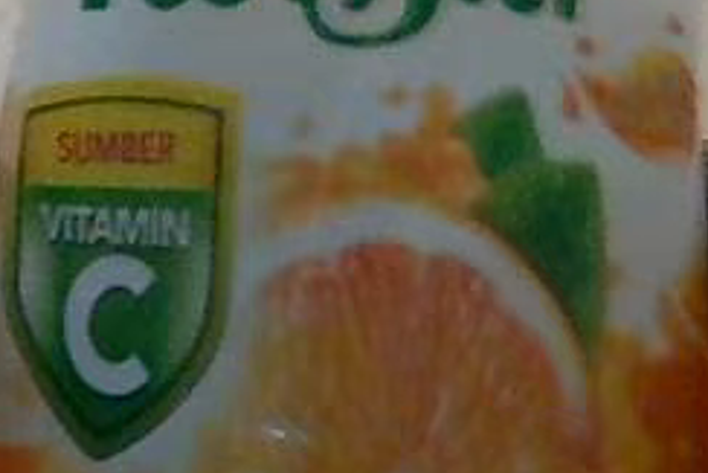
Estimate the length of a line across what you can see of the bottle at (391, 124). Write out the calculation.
Actual span ≈ 4.6 cm
Edges: (1, 124), (697, 124)
Span in the image = 697 − 1 = 696 px
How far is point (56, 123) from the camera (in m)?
0.075
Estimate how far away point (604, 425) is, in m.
0.068
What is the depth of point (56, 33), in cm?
7.8
